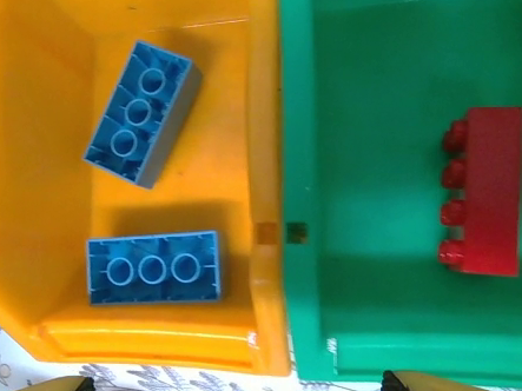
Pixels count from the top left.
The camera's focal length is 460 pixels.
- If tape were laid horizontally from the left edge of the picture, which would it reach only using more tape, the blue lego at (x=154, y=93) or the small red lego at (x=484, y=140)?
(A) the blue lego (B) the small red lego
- B
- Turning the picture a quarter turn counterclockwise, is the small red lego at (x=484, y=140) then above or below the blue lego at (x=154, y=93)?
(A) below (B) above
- B
